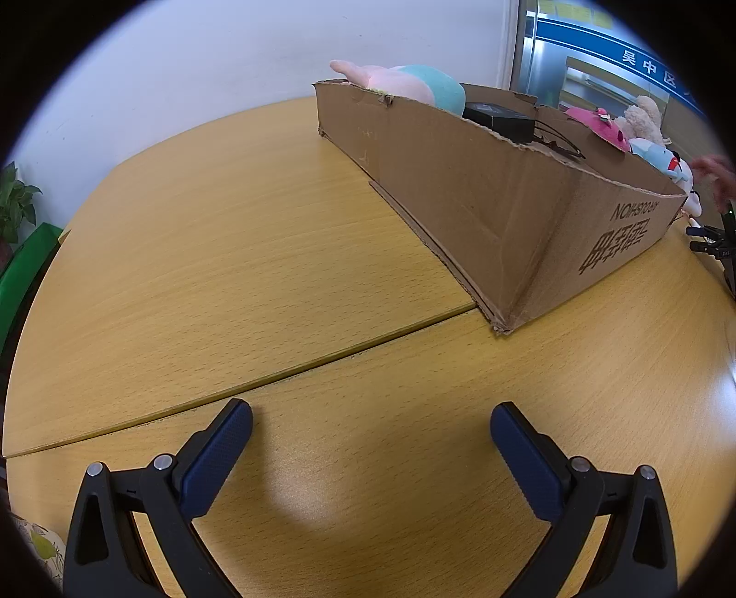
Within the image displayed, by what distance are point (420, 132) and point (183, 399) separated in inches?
7.39

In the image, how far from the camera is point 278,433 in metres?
0.110

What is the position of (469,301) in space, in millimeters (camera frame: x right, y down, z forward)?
(54, -9, 148)

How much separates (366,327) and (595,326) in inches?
5.68

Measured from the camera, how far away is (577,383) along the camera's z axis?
0.386 feet

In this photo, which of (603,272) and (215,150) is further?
(215,150)

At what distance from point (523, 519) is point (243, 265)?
0.205m

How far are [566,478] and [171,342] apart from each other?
0.187 m

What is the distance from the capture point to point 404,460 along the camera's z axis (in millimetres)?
104

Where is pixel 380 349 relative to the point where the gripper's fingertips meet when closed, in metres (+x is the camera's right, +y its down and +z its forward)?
(0.005, -0.020, 0.003)

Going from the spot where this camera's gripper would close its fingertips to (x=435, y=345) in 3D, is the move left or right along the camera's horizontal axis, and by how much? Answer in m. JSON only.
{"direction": "right", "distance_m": 0.032}

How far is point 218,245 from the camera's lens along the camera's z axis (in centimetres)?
18.0

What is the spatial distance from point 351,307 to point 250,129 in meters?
0.454

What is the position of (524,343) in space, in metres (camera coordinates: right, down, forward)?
(0.081, 0.013, 0.133)

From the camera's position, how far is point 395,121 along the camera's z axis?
148 mm

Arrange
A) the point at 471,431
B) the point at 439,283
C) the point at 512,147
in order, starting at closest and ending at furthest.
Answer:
the point at 512,147 → the point at 471,431 → the point at 439,283

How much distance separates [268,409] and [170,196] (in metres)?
0.286

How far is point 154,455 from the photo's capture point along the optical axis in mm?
97

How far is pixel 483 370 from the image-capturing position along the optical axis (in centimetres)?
12.6

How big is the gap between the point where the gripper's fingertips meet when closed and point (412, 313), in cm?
4.6

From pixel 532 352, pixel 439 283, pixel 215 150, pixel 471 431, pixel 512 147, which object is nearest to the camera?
pixel 512 147

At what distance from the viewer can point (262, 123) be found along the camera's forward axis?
1.337ft

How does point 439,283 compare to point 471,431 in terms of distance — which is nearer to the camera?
point 471,431

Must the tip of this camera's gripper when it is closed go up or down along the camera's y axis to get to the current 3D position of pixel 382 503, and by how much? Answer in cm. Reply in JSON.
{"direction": "down", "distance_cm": 3.7}

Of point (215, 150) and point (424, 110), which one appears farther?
point (215, 150)

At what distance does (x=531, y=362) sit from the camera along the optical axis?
12.7 centimetres

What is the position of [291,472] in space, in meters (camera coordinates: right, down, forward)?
(-0.032, 0.063, 0.101)
